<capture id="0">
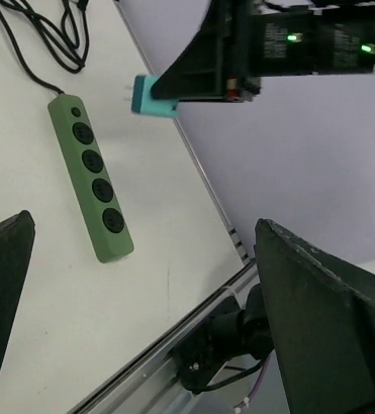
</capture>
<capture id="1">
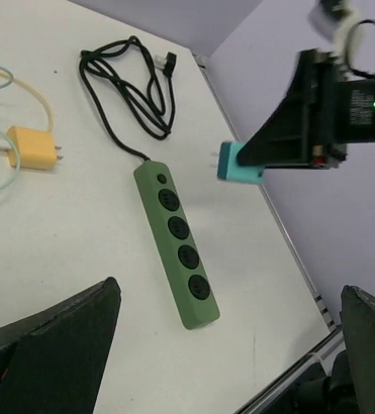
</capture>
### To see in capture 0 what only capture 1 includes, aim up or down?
Up.

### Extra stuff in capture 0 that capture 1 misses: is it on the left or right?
Right.

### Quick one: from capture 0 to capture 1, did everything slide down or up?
Down.

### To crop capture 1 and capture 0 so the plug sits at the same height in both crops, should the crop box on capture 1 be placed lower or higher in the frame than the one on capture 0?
Lower.

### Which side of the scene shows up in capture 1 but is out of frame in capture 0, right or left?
Left.

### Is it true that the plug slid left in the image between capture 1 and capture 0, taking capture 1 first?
Yes.

